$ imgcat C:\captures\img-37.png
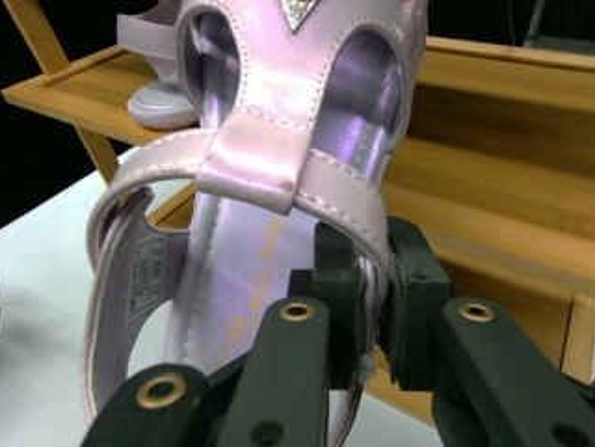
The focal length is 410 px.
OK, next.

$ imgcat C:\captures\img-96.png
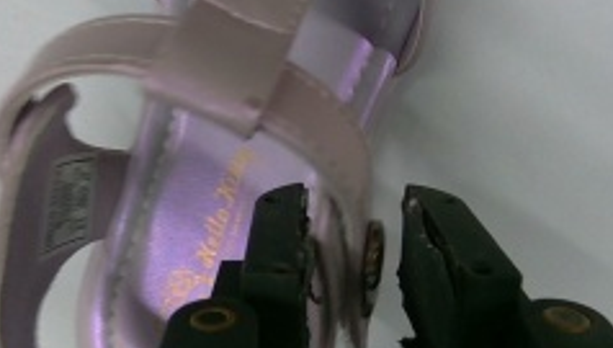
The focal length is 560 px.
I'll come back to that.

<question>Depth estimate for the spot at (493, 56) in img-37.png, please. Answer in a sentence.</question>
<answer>In camera coordinates, the spot at (493, 56) in img-37.png has a depth of 0.305 m.</answer>
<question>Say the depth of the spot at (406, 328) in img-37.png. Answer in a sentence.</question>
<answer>Along the camera's viewing axis, the spot at (406, 328) in img-37.png is 0.077 m out.</answer>
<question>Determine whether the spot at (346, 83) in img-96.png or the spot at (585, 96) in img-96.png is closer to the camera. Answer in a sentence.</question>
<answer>Between the spot at (346, 83) in img-96.png and the spot at (585, 96) in img-96.png, the one more in the foreground is the spot at (346, 83) in img-96.png.</answer>
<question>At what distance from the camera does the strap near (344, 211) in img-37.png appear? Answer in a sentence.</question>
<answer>Measured from the camera, the strap near (344, 211) in img-37.png is 0.079 m away.</answer>
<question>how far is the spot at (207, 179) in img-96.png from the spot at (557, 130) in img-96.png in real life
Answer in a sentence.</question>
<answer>The actual distance between the spot at (557, 130) in img-96.png and the spot at (207, 179) in img-96.png is close to 0.088 m.</answer>
